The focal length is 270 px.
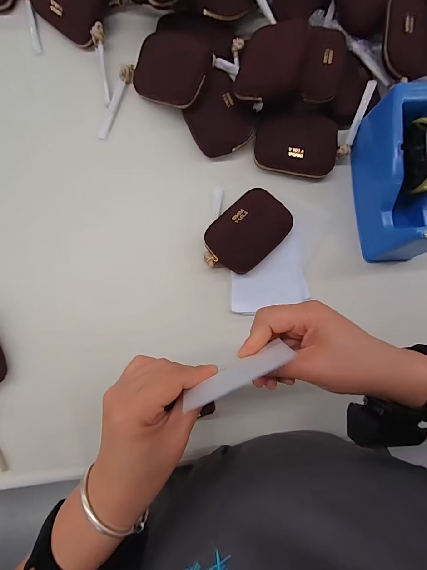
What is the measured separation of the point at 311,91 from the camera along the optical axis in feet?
1.209

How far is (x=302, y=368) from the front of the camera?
212mm

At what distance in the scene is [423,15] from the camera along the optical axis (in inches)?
15.28

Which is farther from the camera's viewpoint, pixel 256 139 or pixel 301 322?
pixel 256 139

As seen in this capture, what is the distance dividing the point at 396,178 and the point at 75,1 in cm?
50.4

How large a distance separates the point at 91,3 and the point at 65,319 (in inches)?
18.65

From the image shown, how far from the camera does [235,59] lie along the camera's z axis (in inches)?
15.57

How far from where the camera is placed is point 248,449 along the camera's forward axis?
0.308m

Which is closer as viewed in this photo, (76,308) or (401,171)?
(401,171)

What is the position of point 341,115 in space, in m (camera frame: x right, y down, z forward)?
(0.188, -0.249, 0.397)

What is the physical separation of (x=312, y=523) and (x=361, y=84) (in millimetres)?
522

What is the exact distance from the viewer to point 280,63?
332mm

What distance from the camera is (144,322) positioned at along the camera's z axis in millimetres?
570

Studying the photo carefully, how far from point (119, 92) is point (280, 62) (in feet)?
0.773

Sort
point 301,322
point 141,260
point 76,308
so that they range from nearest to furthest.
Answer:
point 301,322 < point 76,308 < point 141,260

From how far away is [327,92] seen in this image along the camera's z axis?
375 mm

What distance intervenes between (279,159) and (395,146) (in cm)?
14.0

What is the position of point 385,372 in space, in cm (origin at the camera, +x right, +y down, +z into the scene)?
(13.0, 6.5, 20.4)

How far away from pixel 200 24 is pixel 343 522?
0.595 metres

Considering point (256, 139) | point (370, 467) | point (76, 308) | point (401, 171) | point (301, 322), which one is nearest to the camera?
point (301, 322)

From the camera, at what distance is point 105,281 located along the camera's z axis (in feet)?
1.752

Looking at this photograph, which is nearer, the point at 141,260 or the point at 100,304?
the point at 100,304

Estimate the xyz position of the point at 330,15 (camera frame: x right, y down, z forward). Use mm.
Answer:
(179, -410, 412)
